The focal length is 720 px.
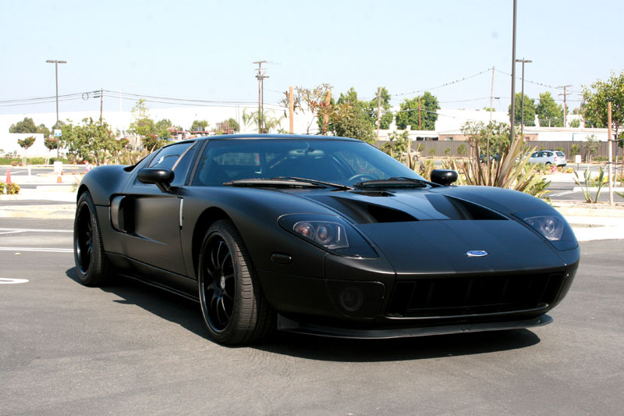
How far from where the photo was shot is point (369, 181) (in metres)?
4.65

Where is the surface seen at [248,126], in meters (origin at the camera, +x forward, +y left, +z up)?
(73.56, 6.54, 8.34)

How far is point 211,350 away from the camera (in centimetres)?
409

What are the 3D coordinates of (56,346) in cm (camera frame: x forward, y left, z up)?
(421, 150, -81)

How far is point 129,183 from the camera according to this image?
5.78m

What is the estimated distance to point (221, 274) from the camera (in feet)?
13.8

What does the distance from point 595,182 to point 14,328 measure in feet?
61.3

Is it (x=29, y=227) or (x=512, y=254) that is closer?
(x=512, y=254)

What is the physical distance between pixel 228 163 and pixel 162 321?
117 centimetres

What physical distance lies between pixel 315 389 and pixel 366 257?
682 millimetres

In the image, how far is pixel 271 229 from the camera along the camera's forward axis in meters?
3.76

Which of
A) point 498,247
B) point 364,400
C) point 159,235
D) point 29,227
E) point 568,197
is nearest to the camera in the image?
point 364,400

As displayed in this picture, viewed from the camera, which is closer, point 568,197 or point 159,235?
point 159,235

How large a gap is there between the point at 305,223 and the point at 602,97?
48803 millimetres

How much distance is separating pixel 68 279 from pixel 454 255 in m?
4.41

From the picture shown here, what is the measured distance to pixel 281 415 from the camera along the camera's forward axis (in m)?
2.99

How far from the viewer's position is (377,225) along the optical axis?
3.76 meters

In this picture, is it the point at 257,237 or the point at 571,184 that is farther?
the point at 571,184

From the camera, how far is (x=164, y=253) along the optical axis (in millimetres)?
4969

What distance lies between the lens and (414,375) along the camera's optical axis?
354 cm

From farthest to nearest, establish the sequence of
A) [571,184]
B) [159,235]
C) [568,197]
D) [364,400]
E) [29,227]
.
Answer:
[571,184], [568,197], [29,227], [159,235], [364,400]

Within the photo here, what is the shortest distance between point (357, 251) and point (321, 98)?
37819mm

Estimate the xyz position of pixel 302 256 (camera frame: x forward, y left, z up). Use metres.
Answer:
(3.60, 0.05, -0.24)
